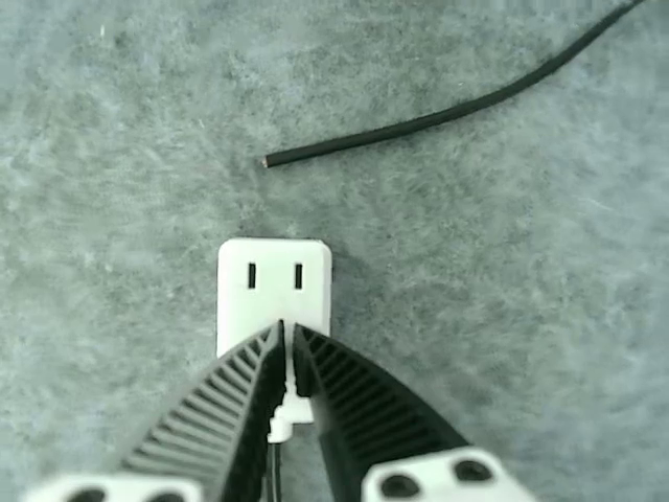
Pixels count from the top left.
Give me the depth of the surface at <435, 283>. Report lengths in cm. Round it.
Approximately 15cm.
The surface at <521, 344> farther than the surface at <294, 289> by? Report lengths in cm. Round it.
Approximately 2cm.
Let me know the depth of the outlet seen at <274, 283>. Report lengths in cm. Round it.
Approximately 13cm.
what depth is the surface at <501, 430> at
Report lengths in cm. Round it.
Approximately 15cm.
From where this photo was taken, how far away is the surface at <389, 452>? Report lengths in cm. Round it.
Approximately 8cm.
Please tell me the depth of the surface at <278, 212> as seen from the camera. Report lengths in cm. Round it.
Approximately 14cm.
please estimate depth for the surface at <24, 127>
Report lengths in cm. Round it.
Approximately 13cm.
